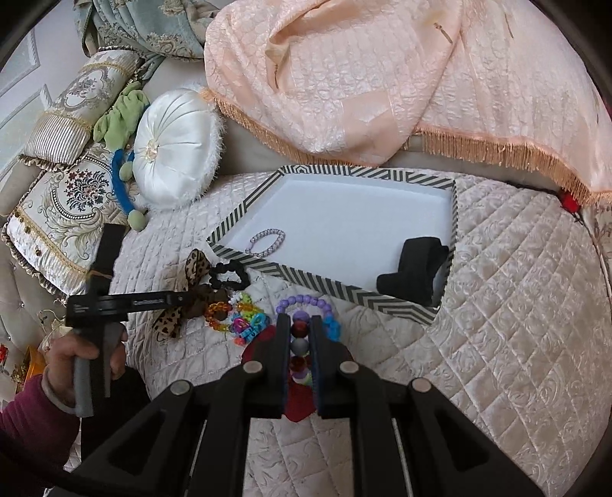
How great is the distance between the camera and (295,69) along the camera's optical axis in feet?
1.257

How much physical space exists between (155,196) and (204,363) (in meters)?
0.532

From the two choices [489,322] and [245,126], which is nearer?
[489,322]

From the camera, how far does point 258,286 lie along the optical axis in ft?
0.996

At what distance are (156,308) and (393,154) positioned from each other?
448mm

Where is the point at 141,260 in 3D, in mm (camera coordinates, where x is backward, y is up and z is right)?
(-461, 1, -360)

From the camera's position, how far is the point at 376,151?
0.387 meters

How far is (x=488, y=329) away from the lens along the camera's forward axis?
0.169 m

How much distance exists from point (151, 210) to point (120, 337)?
0.639m

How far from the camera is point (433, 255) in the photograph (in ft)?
0.712

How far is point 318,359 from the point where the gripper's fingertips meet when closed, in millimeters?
50

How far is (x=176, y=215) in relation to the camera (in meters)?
0.562

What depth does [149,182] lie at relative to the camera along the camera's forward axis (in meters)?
0.550

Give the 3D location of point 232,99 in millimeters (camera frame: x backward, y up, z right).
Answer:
(-472, 408, -159)

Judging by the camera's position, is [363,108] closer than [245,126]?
Yes

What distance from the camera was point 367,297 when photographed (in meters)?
0.217

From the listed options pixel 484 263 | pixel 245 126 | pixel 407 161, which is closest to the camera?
pixel 484 263

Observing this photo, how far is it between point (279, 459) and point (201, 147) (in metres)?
0.599

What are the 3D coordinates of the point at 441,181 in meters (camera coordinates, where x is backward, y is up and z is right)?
(-0.292, 0.121, 0.221)

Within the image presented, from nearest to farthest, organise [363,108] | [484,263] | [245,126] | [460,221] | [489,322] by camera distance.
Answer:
1. [489,322]
2. [484,263]
3. [460,221]
4. [363,108]
5. [245,126]

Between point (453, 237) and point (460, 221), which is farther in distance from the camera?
point (460, 221)

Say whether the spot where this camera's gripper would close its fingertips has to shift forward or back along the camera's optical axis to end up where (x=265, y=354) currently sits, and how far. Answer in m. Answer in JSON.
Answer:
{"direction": "back", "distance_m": 0.047}

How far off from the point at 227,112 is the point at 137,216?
40.0 centimetres

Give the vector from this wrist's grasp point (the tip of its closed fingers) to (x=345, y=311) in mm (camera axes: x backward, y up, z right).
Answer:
(-114, -17, 51)

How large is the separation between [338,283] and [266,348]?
15.1 centimetres

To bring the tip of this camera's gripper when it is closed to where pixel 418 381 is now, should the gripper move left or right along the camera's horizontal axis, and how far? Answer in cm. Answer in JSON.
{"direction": "right", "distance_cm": 3.8}

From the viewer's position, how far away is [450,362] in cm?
16.7
